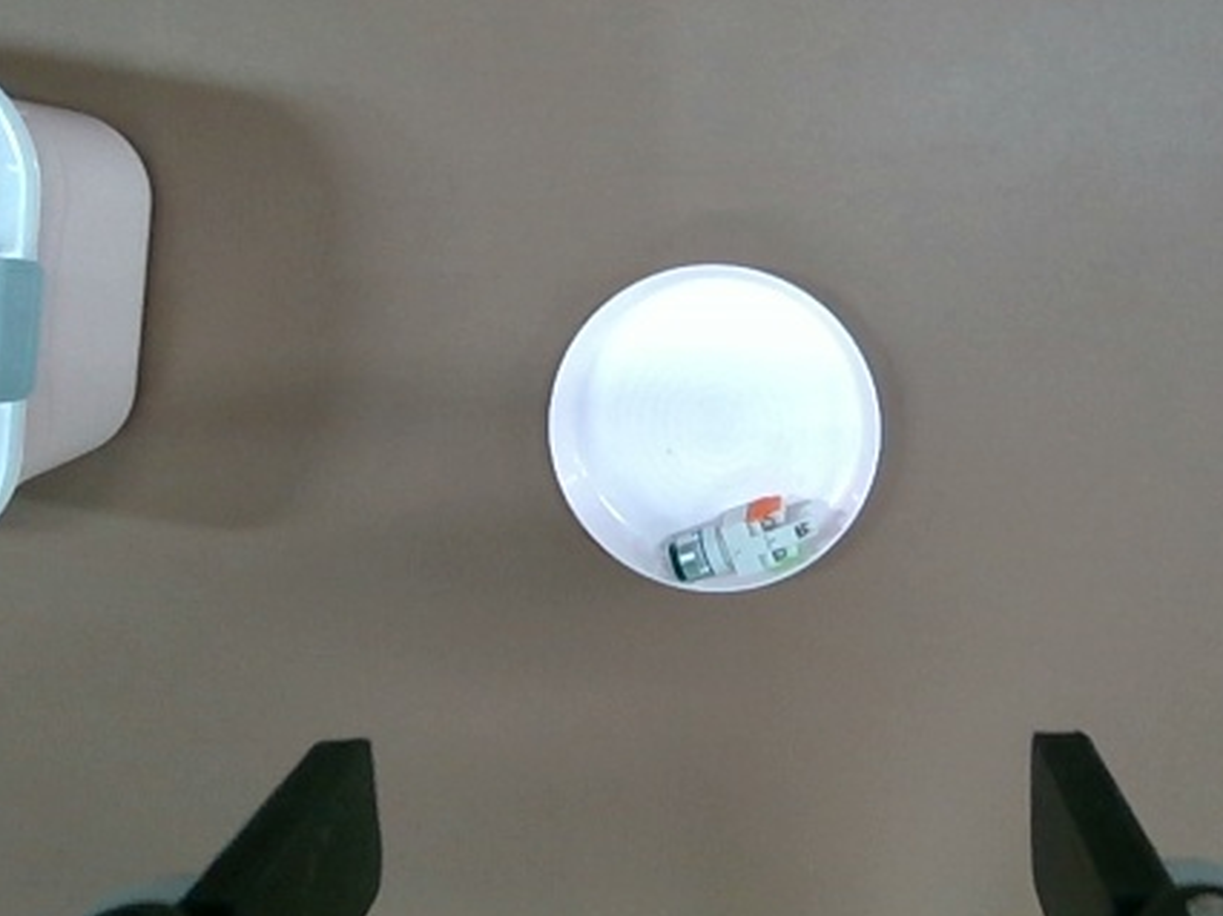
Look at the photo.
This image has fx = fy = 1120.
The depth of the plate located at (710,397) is 63.0 cm.
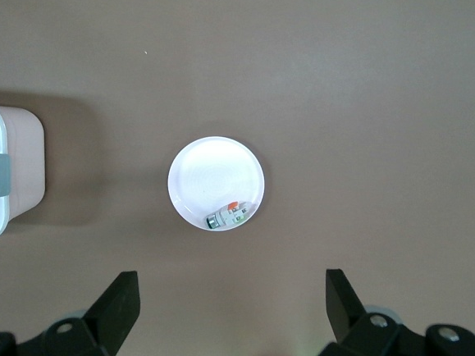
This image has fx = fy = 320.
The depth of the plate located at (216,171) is 61.9 cm.
